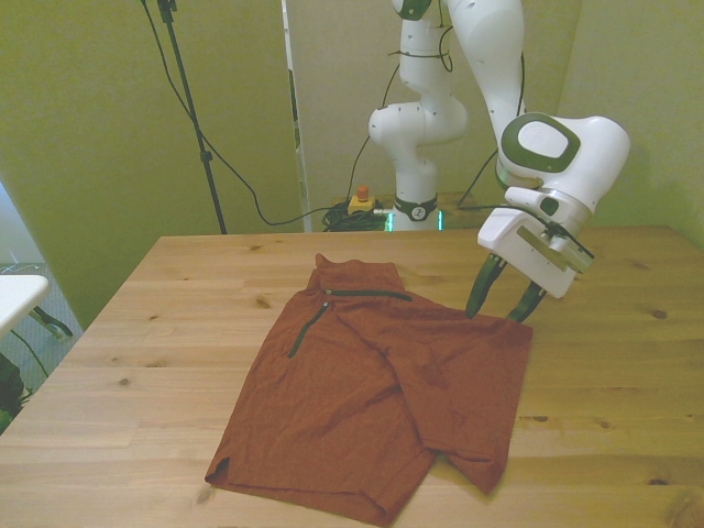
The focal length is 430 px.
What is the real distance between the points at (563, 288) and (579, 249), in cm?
7.0
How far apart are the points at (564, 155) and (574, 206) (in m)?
0.07
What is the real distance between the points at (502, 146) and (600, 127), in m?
0.13
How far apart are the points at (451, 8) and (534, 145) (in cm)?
28.7
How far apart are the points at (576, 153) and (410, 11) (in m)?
0.42
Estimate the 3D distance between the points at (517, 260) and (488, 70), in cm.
33.9
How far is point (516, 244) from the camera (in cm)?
61.8
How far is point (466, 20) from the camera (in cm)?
68.5
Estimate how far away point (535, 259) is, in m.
0.64
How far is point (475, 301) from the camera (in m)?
0.64
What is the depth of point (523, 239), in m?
0.62
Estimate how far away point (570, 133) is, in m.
0.61
